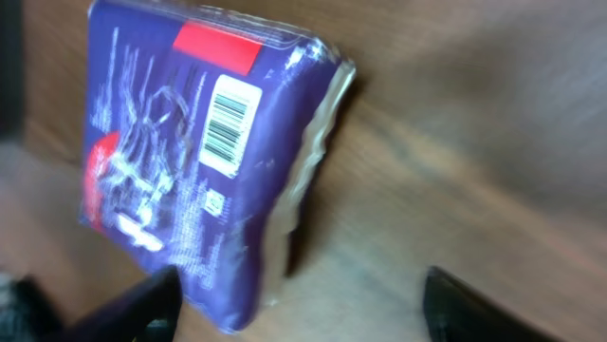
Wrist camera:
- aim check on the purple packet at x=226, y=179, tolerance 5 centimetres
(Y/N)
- Y
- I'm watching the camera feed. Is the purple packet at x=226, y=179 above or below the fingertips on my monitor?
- above
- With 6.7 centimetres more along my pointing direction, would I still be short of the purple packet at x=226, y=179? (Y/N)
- N
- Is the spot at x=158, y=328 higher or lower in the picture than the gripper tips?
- lower
